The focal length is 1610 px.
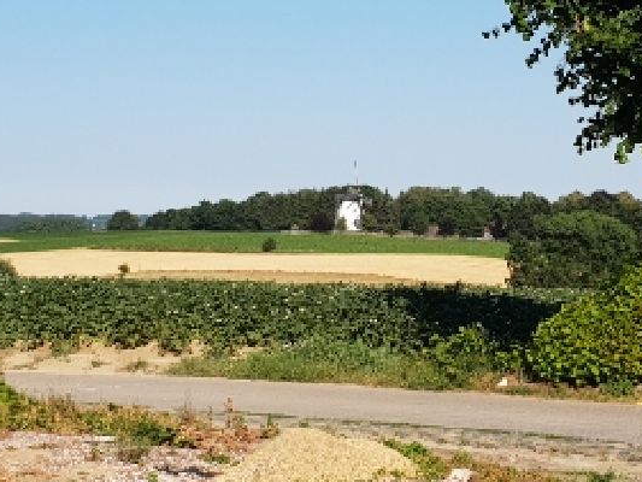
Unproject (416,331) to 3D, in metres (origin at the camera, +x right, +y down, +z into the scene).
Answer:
(1.33, 1.26, 22.29)

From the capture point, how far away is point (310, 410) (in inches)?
640

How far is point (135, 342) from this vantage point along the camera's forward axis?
24552 millimetres

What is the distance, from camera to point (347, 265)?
203 ft

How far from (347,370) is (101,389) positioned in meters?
3.06

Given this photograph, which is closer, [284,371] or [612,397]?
[612,397]

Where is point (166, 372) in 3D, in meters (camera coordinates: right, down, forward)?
(-2.06, 1.78, 21.92)

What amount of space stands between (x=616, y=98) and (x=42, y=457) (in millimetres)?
7736

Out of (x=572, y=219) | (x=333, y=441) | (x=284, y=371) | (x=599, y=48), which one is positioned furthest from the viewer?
(x=572, y=219)

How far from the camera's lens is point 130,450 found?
11710 mm

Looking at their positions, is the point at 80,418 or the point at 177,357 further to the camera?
the point at 177,357

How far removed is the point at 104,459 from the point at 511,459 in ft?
10.1

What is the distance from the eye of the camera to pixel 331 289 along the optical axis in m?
25.0

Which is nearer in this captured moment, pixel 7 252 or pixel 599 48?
pixel 599 48

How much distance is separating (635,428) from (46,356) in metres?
12.5

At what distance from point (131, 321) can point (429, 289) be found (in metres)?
4.51

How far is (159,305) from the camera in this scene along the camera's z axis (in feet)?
80.5

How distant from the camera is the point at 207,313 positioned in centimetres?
2429

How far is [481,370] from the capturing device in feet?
60.9

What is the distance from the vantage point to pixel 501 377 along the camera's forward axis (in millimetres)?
18260

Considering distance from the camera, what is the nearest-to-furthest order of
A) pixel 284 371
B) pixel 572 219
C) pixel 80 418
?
pixel 80 418, pixel 284 371, pixel 572 219

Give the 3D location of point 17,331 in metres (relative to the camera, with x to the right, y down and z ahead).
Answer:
(-4.73, 1.43, 25.68)

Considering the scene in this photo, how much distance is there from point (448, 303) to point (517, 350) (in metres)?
4.41
